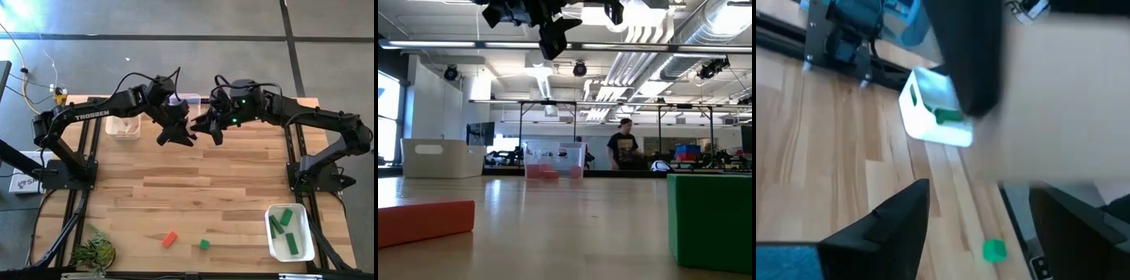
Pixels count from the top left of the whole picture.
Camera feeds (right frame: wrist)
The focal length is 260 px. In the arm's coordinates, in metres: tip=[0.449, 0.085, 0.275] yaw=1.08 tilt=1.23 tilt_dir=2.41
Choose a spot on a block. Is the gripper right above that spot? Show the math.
Block: at (1071, 96)
Where the gripper would land: (984, 192)
Offset right in the image ≈ -0.017 m (as if seen from straight overhead; perspective puts the point's pixel right of the landing spot)
Offset up in the image ≈ -0.013 m (as if seen from straight overhead; perspective puts the point's pixel above the landing spot)
Image right, in the arm's axes = (cos(yaw), sin(yaw)) = (cos(1.08), sin(1.08)) = (0.471, 0.882)
Image up, in the arm's axes = (-sin(yaw), cos(yaw)) = (-0.882, 0.471)
Move = offset right * image right + offset up * image up = -0.017 * (0.471, 0.882) + (-0.013) * (-0.882, 0.471) = (0.003, -0.021) m
Target = tip + move = (0.449, 0.085) + (0.003, -0.021) = (0.452, 0.064) m
Distance to move = sqrt(0.003^2 + (-0.021)^2) = 0.021 m
Lined up (within 0.02 m)? 0.021 >= 0.02, so no
